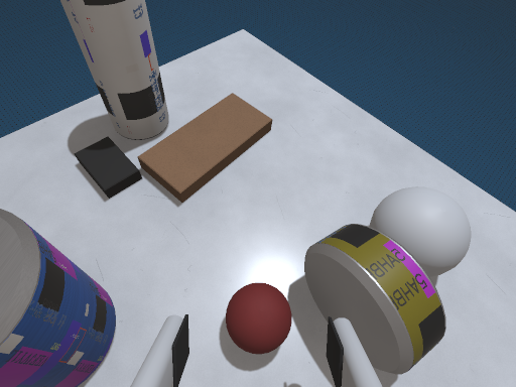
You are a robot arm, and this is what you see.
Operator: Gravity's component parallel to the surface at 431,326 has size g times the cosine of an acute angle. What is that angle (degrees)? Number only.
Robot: 46
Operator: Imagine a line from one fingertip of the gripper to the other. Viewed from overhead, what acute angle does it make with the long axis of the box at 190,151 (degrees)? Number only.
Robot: 50
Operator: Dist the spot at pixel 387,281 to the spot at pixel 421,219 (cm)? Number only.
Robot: 7.0
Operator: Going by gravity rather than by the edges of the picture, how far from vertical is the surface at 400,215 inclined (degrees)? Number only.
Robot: 42
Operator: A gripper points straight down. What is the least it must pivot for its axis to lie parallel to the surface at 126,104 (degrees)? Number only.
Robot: 0
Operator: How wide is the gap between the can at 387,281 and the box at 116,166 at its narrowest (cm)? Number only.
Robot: 15.6
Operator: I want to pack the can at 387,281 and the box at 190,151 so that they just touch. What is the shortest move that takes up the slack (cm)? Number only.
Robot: 11.0
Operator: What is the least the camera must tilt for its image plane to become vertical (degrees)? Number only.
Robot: 57
